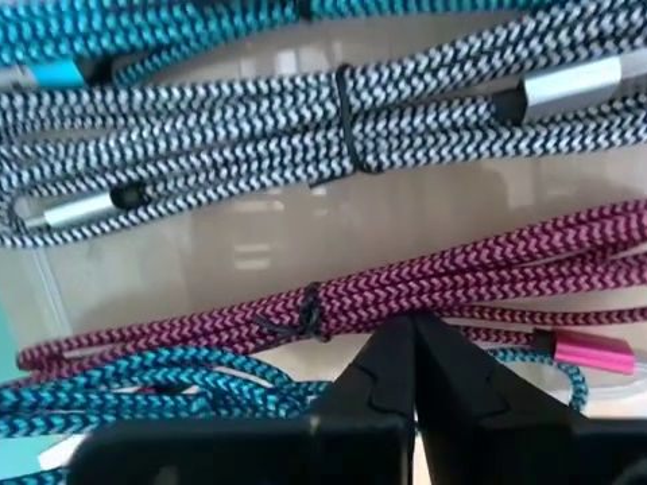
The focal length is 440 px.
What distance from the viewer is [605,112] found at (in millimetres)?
80

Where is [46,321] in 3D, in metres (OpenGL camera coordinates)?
(-0.075, -0.021, -0.125)

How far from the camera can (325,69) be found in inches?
3.75

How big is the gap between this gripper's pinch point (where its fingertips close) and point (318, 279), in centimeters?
2.5

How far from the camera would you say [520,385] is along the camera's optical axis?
6.4 cm

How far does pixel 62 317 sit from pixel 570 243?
5.10 inches

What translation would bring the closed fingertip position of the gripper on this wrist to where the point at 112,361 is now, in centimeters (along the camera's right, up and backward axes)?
(-7.1, -0.8, -0.1)

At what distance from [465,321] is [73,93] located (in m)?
0.101

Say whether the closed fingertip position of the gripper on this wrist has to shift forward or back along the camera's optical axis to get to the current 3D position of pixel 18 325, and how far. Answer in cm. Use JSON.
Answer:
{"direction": "forward", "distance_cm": 1.9}

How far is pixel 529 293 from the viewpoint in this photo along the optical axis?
94mm

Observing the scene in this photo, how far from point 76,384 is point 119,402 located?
0.036 ft

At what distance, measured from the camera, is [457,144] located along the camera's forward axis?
8.6cm

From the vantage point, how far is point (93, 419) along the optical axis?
4.07 inches

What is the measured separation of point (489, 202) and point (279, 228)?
5.0cm

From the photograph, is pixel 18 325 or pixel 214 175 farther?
pixel 18 325

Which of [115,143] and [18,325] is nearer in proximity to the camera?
[115,143]

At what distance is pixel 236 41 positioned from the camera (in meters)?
0.096

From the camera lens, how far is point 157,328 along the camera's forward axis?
0.110m

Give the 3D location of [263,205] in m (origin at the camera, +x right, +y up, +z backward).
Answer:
(-0.014, 0.009, -0.105)

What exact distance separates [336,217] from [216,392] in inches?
1.99

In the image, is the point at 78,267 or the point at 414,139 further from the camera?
the point at 78,267

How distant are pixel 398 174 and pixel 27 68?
80mm

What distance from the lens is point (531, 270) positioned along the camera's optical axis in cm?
9.4

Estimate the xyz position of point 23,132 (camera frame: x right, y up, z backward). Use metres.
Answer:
(-0.065, 0.024, -0.102)

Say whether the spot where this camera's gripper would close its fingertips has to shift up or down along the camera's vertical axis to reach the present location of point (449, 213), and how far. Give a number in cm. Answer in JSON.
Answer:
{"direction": "up", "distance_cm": 2.7}
